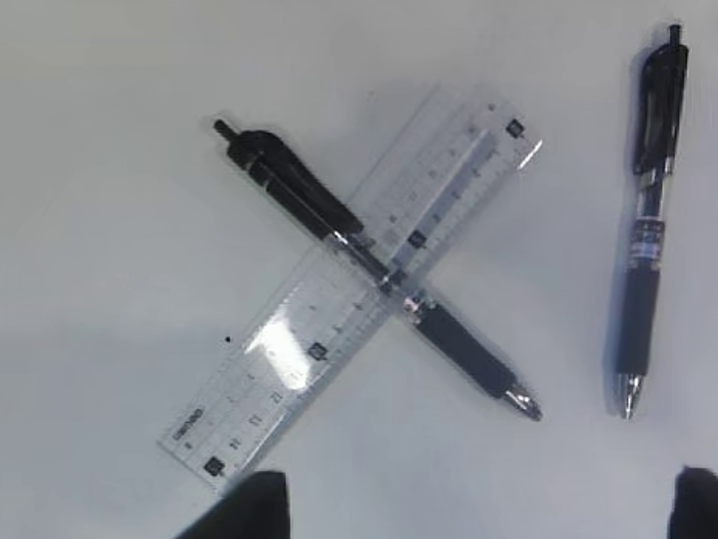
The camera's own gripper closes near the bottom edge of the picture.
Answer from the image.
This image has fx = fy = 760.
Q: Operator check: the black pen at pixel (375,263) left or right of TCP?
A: I'm going with left.
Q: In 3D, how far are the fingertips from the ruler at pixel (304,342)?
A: The gap is 148 mm.
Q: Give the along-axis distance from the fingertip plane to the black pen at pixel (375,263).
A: 146 mm from the fingertips.
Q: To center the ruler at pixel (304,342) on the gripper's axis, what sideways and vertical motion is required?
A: It's 58 mm left and 24 mm down.
